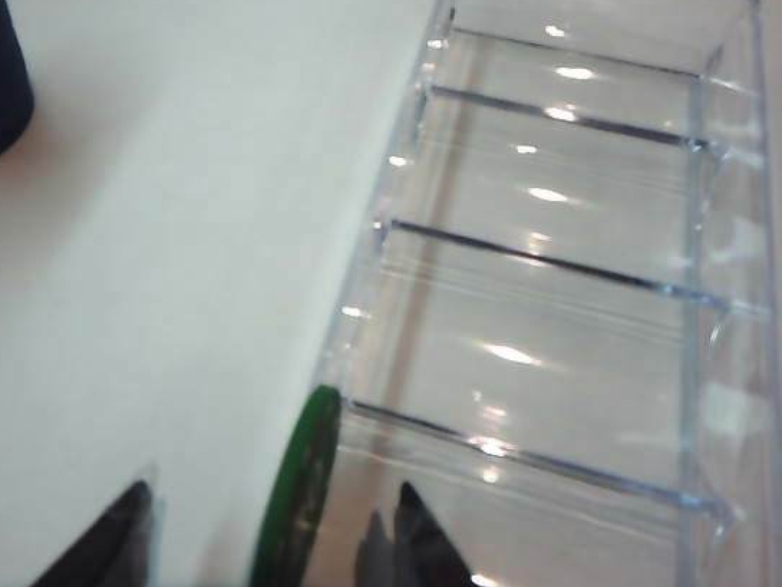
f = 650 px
### If the robot picked up the box at x=553, y=303 and set it down at the chip at x=299, y=481, would the object move farther from the camera or closer to the camera?
closer

### Which way along the image's horizontal axis does the chip at x=299, y=481 need to go to meet the box at x=553, y=303? Reply with left or right.
right

### Tell me whether the chip at x=299, y=481 needs to go down or up in the image to reach the box at x=553, y=303.
up

